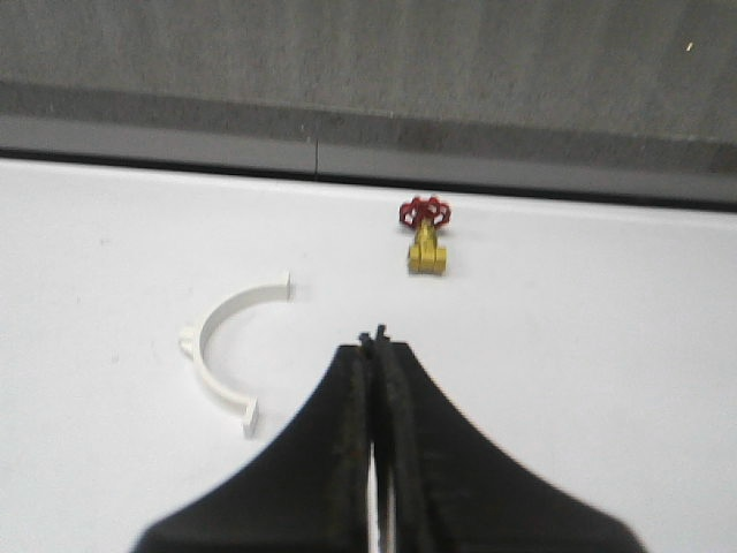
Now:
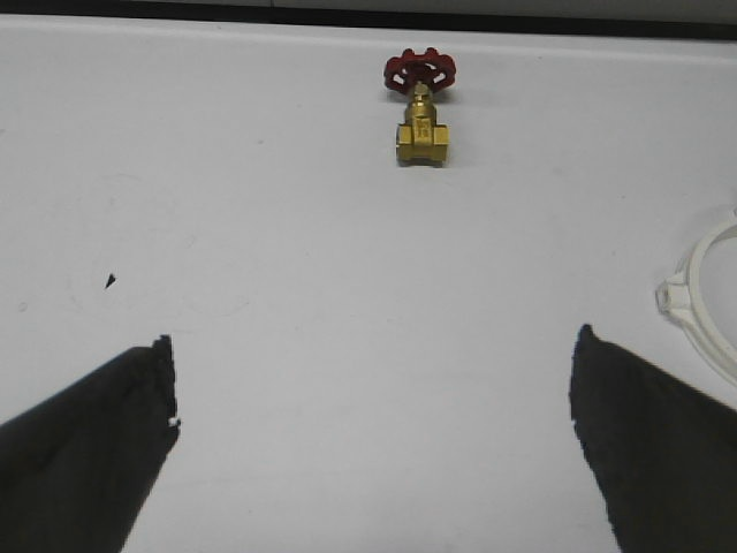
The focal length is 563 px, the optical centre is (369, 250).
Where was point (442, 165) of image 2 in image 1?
[442, 275]
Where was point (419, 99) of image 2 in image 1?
[424, 229]
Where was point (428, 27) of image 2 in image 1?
[430, 189]
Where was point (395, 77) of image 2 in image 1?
[406, 217]
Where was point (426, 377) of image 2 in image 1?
hidden
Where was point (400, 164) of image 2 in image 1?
[409, 273]
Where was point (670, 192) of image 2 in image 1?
[617, 305]
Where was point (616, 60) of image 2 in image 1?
[570, 216]
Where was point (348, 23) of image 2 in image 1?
[371, 184]
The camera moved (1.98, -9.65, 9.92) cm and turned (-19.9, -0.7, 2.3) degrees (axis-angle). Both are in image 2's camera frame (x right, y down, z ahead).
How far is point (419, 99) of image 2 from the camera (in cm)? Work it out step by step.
Match in image 1: (424, 229)
Lens distortion: small
Corrected for the turn = (424, 229) rotated by (19.9, 0.7, -2.3) degrees = (431, 19)
Parallax in y = 19 - 99 = -80 px
Pixels from centre = 19 - 250 = -231 px
Depth = (focal length × move down - pixels from centre × move ahead) / parallax = (563 × (-9.65) - (-231) × 9.92) / (-80) = (-5432.95 - (-2291.52)) / (-80) = -3141.43 / (-80) = 39.3 cm
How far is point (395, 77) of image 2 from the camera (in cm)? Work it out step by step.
Match in image 1: (406, 217)
Lens distortion: small
Corrected for the turn = (406, 217) rotated by (19.9, 0.7, -2.3) degrees = (411, 6)
Parallax in y = 6 - 77 = -71 px
Pixels from centre = 6 - 250 = -244 px
Depth = (focal length × move down - pixels from centre × move ahead) / parallax = (563 × (-9.65) - (-244) × 9.92) / (-71) = (-5432.95 - (-2420.48)) / (-71) = -3012.47 / (-71) = 42.4 cm
